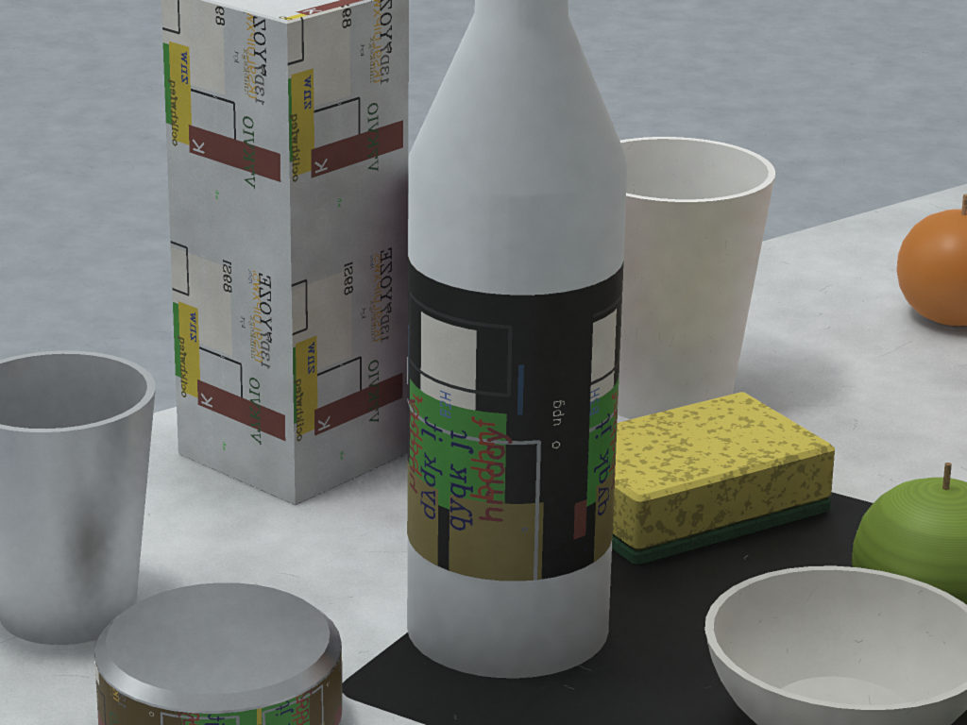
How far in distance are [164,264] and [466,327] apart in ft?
10.003

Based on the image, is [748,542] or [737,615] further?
[748,542]

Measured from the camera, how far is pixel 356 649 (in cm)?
91.2

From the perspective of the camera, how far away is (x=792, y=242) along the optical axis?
131.3cm

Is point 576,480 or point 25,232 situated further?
point 25,232

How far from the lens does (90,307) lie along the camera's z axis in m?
3.683

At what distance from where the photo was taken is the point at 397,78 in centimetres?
99.2

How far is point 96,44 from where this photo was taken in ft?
16.285

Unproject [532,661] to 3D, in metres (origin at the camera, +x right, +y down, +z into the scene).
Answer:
(0.018, 0.108, 0.892)

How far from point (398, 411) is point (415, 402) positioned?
0.582ft

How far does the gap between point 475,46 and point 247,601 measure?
212 millimetres

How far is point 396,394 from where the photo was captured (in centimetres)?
104.7

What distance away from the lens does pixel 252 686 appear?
818 mm

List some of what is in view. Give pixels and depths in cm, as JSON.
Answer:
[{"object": "cup", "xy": [71, 491], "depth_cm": 87.8}, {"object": "sponge", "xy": [713, 476], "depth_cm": 98.0}]

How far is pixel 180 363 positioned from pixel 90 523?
0.538 feet

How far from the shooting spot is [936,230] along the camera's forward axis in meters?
1.186

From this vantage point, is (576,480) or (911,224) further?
(911,224)

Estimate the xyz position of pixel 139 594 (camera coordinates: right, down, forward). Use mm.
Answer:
(-133, 89, 947)
